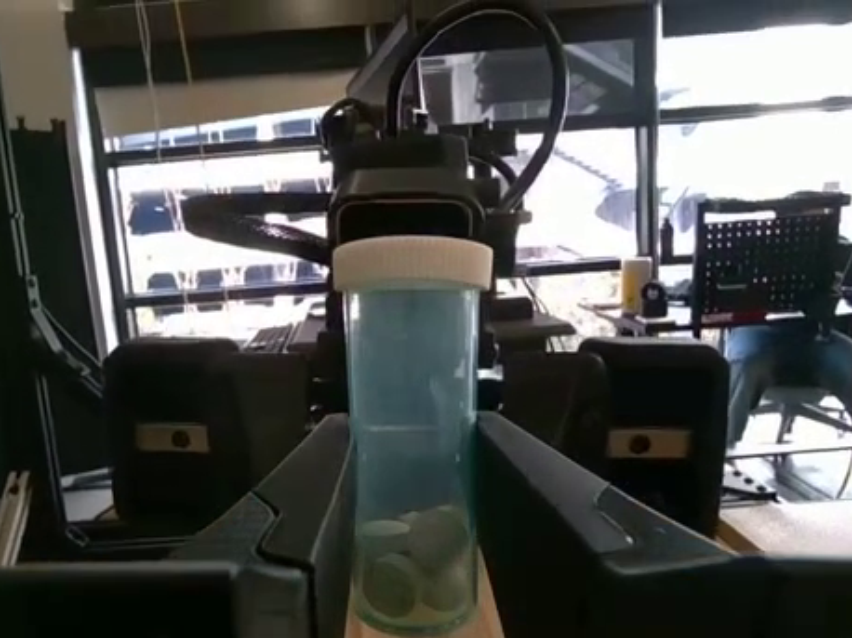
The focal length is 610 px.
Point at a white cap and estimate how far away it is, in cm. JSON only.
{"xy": [374, 261], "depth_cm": 9.7}
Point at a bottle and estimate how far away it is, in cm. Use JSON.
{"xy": [412, 279], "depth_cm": 9.6}
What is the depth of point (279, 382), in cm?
18.3
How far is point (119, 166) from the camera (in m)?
3.468
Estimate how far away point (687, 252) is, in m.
2.399
